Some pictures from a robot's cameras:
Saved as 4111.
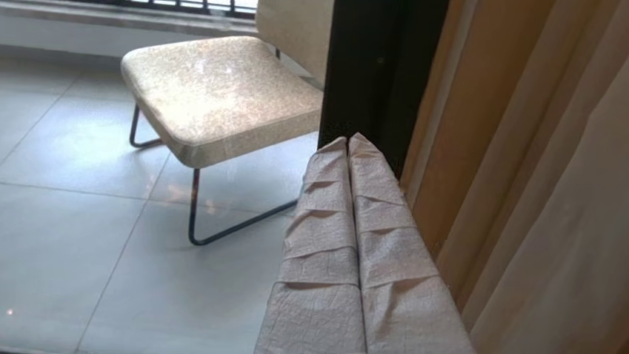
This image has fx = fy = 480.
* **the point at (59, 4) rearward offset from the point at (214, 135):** 0.81 m
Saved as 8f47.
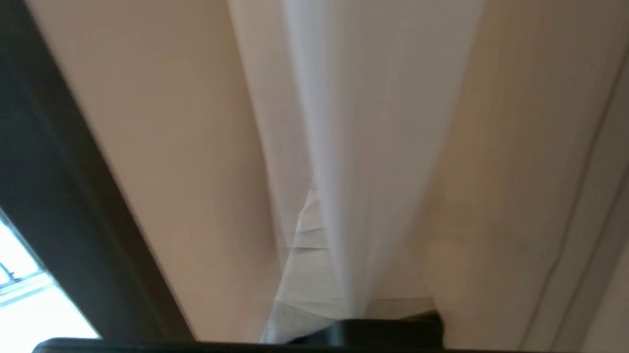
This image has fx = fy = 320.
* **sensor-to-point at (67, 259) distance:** 0.27 m
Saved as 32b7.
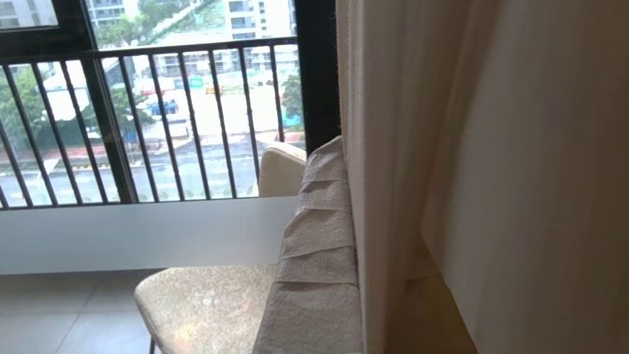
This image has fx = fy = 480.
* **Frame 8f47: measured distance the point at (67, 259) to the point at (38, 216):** 0.04 m
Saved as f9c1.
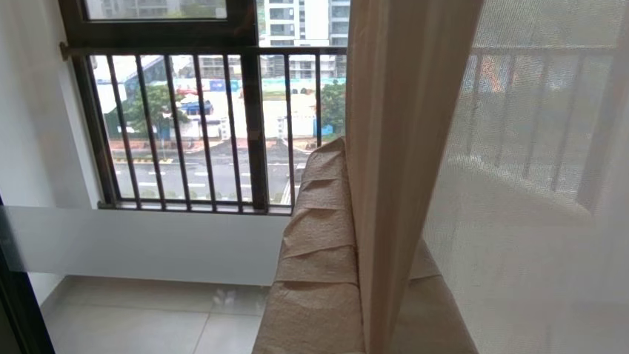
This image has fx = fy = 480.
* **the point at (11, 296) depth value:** 0.43 m
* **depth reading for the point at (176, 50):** 1.84 m
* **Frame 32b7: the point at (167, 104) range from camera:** 1.85 m
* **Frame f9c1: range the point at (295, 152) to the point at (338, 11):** 0.57 m
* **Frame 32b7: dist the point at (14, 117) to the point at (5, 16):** 0.41 m
